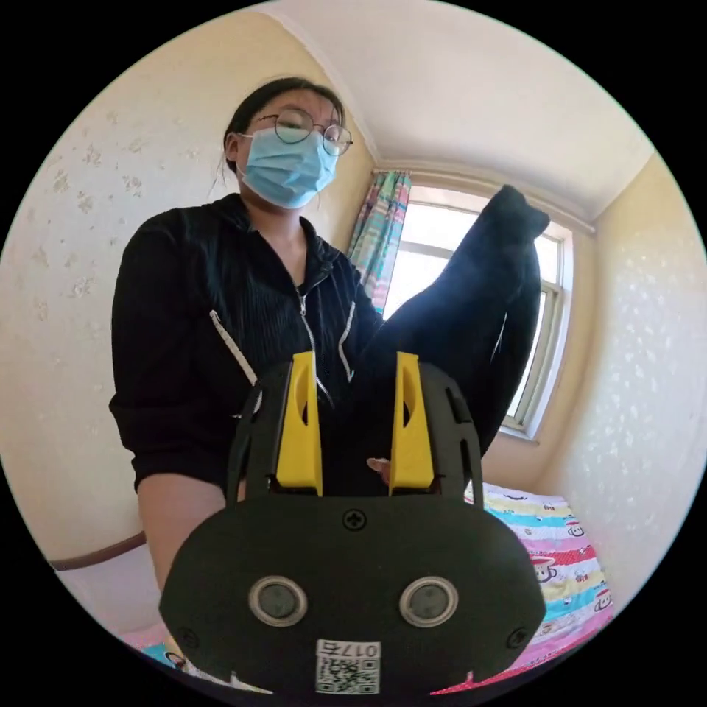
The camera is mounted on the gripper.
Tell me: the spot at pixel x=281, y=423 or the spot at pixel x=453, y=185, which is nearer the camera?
spot at pixel x=281, y=423
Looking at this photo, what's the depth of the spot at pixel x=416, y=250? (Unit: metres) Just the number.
1.70
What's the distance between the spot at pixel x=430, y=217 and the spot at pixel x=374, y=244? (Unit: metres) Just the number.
0.77
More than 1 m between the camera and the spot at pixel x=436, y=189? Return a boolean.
true
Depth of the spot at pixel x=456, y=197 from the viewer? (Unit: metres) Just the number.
1.44
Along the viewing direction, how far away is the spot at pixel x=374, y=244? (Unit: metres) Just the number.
1.52
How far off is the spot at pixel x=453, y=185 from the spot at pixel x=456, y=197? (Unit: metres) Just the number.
0.12
